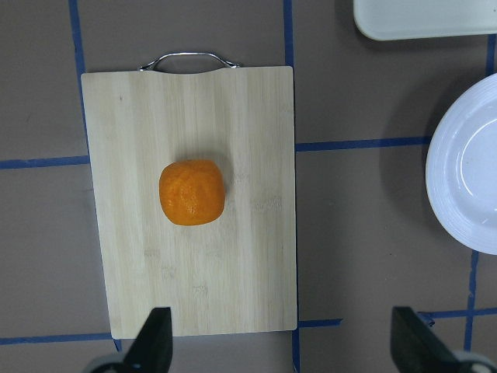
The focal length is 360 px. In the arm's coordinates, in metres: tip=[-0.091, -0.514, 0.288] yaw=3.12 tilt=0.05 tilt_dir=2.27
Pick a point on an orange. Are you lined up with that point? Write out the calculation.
Orange: pixel (192, 192)
Where the gripper would land: (254, 200)
Error right in the picture ~ -0.066 m
Error up in the picture ~ 0.023 m
Picture right, in the arm's axes = (cos(yaw), sin(yaw)) = (cos(3.12), sin(3.12)) = (-1.000, 0.022)
Picture up, in the arm's axes = (-sin(yaw), cos(yaw)) = (-0.022, -1.000)
Move = error right * picture right + error up * picture up = -0.066 * (-1.000, 0.022) + 0.023 * (-0.022, -1.000) = (0.065, -0.024) m
New position = tip + move = (-0.091, -0.514) + (0.065, -0.024) = (-0.026, -0.538) m
Length of the move = sqrt(0.065**2 + (-0.024)**2) = 0.069 m
Lined up (within 0.02 m)? 0.069 >= 0.02, so no
